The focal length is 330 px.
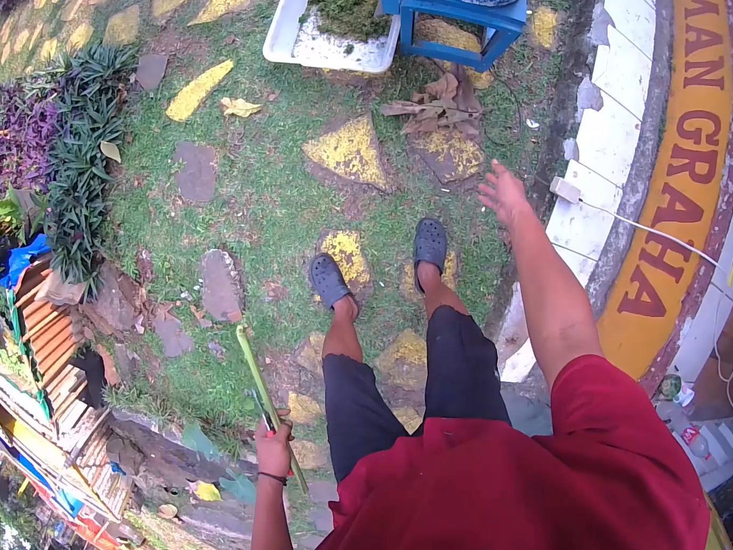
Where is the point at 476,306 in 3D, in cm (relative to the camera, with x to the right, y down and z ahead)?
(44.7, 12.5, 127.6)

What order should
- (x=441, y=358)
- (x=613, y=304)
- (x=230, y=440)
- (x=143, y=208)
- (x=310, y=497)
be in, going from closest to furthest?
(x=441, y=358)
(x=613, y=304)
(x=143, y=208)
(x=230, y=440)
(x=310, y=497)

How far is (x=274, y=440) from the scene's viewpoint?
50.1 cm

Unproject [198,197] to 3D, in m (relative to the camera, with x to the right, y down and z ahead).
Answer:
(-0.699, -0.327, 1.217)

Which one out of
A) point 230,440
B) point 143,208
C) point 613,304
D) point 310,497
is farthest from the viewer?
point 310,497

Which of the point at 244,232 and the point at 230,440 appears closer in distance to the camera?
the point at 244,232

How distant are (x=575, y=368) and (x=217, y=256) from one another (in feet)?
4.300

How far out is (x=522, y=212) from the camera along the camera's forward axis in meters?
0.501

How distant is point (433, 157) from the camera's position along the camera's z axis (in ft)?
3.576

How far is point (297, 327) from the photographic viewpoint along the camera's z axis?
4.330ft

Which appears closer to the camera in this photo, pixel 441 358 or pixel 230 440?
pixel 441 358

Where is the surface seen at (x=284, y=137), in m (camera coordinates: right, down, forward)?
(-0.303, -0.506, 1.103)

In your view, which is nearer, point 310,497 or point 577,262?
point 577,262

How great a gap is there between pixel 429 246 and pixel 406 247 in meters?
0.103

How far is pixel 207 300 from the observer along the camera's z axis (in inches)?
54.56

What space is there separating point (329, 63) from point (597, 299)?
4.507 feet

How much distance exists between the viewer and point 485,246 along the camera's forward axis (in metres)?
1.218

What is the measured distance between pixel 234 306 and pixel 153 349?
2.455 ft

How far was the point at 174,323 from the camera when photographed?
1.534 metres

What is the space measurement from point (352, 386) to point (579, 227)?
0.954m

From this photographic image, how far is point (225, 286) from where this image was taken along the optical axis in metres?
1.325

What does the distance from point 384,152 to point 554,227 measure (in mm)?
656

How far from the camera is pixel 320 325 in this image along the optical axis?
1.295 m
